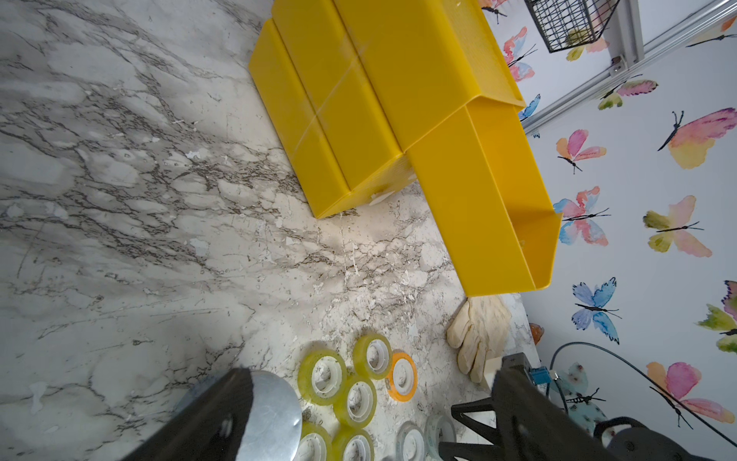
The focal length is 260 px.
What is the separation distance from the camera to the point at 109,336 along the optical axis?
0.182m

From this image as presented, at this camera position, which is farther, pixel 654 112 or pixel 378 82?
pixel 654 112

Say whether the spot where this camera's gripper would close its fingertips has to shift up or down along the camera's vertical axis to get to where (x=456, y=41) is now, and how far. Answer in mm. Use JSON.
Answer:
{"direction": "up", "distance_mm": 178}

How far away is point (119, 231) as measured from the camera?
0.663ft

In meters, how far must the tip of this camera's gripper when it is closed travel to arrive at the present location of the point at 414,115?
0.182

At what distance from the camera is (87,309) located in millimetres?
179

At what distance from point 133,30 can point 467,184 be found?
349 millimetres

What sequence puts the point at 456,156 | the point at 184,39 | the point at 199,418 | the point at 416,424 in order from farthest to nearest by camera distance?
the point at 416,424
the point at 184,39
the point at 456,156
the point at 199,418

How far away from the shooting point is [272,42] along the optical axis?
0.915 feet

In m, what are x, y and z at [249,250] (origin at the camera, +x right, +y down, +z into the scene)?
(-0.125, 0.014, 0.263)

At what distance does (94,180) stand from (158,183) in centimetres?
3.9

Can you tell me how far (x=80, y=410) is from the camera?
6.44 inches

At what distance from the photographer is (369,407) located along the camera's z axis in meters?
0.281

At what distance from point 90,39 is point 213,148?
121mm

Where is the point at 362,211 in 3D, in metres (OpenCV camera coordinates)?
(-0.013, -0.034, 0.391)

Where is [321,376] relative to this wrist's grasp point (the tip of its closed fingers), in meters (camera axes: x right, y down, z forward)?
(-0.052, 0.085, 0.170)

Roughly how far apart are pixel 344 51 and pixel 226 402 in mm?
250

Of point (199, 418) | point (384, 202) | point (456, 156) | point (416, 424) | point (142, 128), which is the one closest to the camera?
point (199, 418)

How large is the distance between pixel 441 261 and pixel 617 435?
31.3 cm

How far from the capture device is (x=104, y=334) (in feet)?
0.592

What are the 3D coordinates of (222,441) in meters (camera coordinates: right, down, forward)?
(-0.047, 0.061, 0.081)

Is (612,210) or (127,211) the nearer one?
(127,211)

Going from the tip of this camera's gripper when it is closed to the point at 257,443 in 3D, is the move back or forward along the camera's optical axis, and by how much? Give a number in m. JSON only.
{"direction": "forward", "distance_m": 0.055}

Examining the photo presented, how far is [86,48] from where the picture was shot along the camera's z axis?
0.736 ft

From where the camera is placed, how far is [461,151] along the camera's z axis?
196 mm

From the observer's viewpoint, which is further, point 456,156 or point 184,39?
point 184,39

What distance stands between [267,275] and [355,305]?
11.6cm
